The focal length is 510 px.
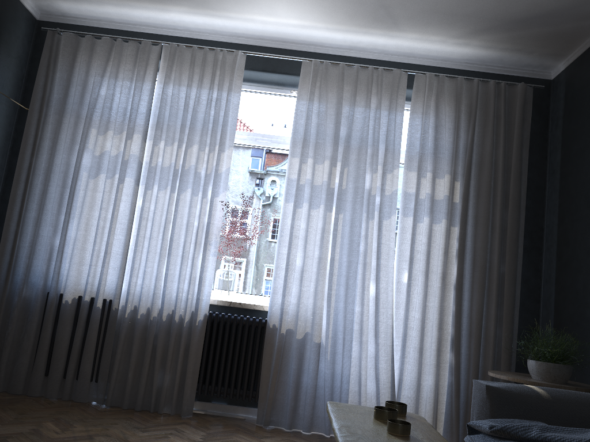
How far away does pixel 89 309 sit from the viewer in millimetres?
3747

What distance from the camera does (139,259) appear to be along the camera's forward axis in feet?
12.3

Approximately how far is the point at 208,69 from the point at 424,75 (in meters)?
1.70

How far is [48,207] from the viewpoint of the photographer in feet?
12.7

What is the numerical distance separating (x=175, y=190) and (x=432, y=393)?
7.84ft

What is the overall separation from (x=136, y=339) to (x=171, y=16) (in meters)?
2.51

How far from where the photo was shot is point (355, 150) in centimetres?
392

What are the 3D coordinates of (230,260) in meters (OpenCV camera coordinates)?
(-0.53, 0.26, 4.18)

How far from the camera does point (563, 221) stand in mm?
3748

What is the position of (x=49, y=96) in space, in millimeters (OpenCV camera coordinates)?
(-1925, -1039, 4012)

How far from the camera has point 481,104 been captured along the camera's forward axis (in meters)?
3.99

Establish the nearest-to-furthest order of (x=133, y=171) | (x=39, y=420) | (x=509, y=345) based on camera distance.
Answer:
(x=39, y=420) → (x=509, y=345) → (x=133, y=171)

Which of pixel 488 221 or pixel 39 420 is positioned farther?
pixel 488 221

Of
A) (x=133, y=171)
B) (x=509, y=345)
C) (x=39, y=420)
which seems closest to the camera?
(x=39, y=420)

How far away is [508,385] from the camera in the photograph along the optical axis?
260 cm

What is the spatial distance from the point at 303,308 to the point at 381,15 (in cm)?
219

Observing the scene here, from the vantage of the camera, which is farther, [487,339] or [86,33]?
[86,33]

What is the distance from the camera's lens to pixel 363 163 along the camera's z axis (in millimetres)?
3854

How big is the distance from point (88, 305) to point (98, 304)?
102 mm

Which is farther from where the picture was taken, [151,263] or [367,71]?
[367,71]

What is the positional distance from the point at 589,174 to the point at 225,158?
8.43 ft

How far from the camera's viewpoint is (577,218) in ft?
11.7

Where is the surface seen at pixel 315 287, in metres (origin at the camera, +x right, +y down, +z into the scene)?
(0.15, 0.43, 3.75)
